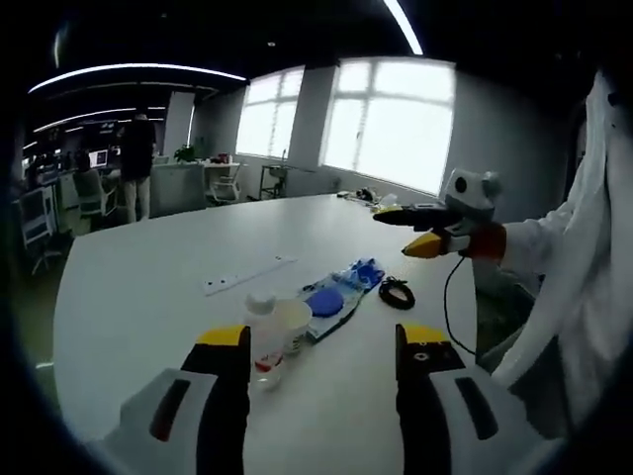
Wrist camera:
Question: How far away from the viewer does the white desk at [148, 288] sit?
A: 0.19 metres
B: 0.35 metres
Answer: B

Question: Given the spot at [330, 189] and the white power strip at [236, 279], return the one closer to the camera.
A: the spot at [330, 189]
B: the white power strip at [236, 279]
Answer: B

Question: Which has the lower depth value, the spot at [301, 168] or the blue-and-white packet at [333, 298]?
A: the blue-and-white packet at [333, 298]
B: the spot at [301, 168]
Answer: A

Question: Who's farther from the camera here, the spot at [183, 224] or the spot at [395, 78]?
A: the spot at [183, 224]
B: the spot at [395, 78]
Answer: B

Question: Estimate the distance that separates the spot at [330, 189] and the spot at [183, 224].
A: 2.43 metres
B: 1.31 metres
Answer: A

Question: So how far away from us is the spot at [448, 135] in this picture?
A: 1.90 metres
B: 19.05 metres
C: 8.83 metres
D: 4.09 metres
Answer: A

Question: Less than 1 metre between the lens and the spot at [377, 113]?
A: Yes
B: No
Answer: B

